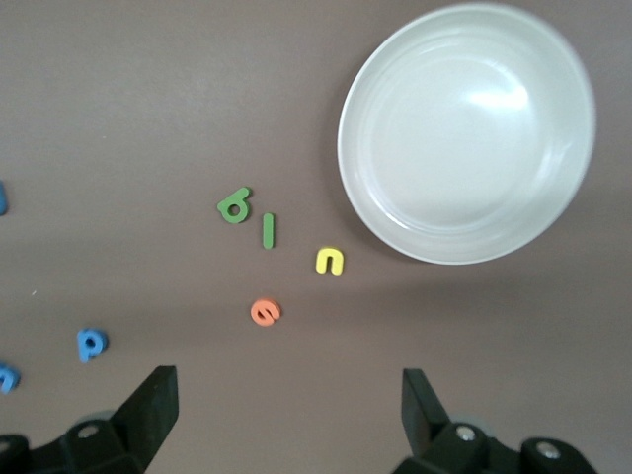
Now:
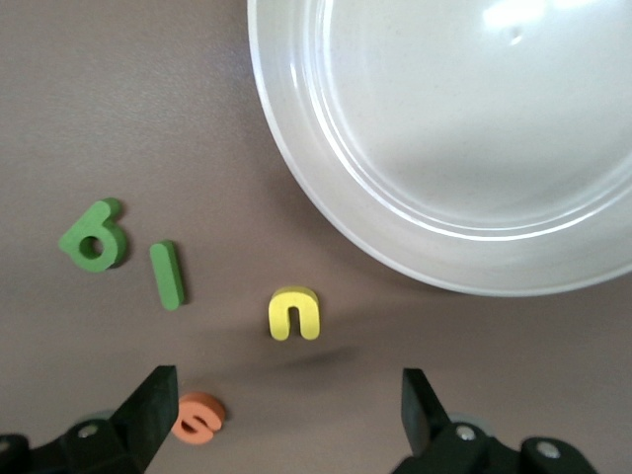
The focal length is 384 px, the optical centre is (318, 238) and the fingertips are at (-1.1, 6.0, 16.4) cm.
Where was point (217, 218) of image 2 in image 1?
[299, 205]
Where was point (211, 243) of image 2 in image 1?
[294, 217]
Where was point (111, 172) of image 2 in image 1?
[250, 173]
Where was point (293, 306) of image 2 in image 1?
[330, 256]
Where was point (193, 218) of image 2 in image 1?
[286, 203]
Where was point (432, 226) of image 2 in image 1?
[406, 226]
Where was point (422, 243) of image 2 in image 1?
[401, 234]
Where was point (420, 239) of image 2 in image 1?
[400, 232]
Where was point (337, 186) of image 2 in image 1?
[364, 199]
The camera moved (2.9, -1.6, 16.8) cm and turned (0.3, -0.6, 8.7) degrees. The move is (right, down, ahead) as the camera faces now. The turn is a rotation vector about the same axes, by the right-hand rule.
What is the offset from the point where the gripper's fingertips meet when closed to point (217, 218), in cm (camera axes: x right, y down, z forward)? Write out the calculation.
Match in image 1: (299, 205)
Lens distortion: small
Corrected for the turn = (299, 205) rotated by (-0.3, 0.6, -8.7) degrees = (298, 210)
Parallax in x = 298 - 217 = 81 px
Pixels from centre = 298 - 318 = -20 px
Depth = (focal length * move right - pixels from centre * move ahead) / parallax = (384 * 2.9 - (-20) * 16.8) / 81 = (1113.6 - (-336)) / 81 = 1449.6 / 81 = 17.9 cm
Right of the camera = (x - centre x) * depth / focal length = (217 - 318) * 17.9 / 384 = -4.7 cm
Down from the camera = (y - centre y) * depth / focal length = (218 - 238) * 17.9 / 384 = -0.9 cm
Offset = (right, down, depth) - fingertips = (-4.7, -0.9, 17.9) - (-1.1, 6.0, 16.4) = (-3.6, -6.9, 1.5) cm
If I closed now, would that point be between the fingertips? no
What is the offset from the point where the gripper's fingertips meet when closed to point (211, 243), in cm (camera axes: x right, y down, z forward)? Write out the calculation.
Match in image 1: (294, 217)
Lens distortion: small
Corrected for the turn = (294, 217) rotated by (-0.3, 0.6, -8.7) degrees = (295, 223)
Parallax in x = 295 - 211 = 84 px
Pixels from centre = 295 - 318 = -23 px
Depth = (focal length * move right - pixels from centre * move ahead) / parallax = (384 * 2.9 - (-23) * 16.8) / 84 = (1113.6 - (-386.4)) / 84 = 1500 / 84 = 17.9 cm
Right of the camera = (x - centre x) * depth / focal length = (211 - 318) * 17.9 / 384 = -5.0 cm
Down from the camera = (y - centre y) * depth / focal length = (243 - 238) * 17.9 / 384 = 0.2 cm
Offset = (right, down, depth) - fingertips = (-5.0, 0.2, 17.9) - (-1.1, 6.0, 16.4) = (-3.9, -5.8, 1.5) cm
If I closed now, would that point be between the fingertips? no
